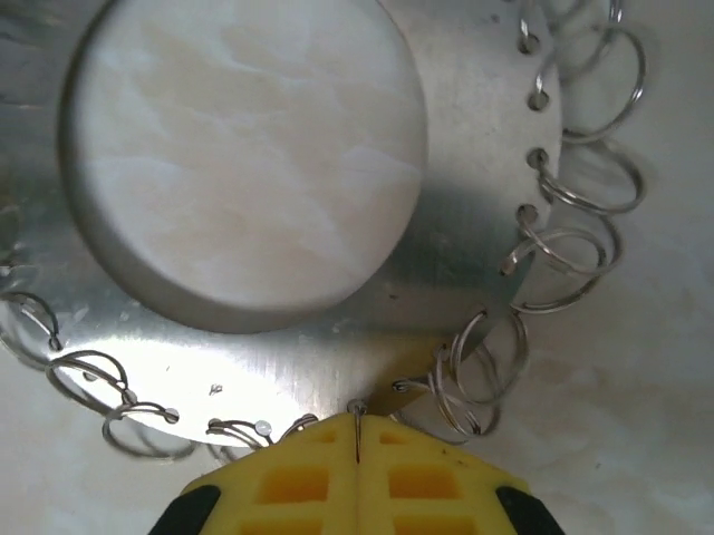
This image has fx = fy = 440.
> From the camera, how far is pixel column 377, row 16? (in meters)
0.098 m
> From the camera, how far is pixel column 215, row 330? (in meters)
0.110 m
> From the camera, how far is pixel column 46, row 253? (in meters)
0.110 m
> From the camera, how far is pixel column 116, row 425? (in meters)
0.118 m
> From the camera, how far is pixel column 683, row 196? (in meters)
0.097 m
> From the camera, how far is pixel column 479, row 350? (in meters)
0.106 m
